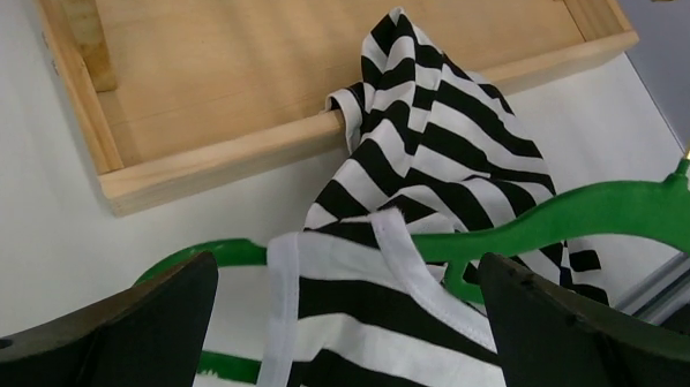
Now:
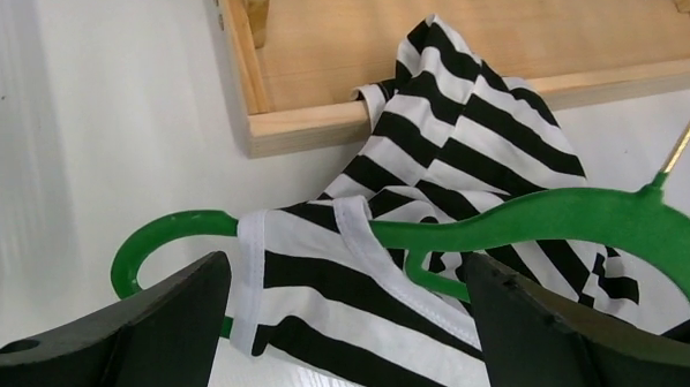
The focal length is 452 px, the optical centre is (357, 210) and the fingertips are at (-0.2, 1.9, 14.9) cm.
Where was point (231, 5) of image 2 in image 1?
[61, 49]
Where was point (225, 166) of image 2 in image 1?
[88, 231]
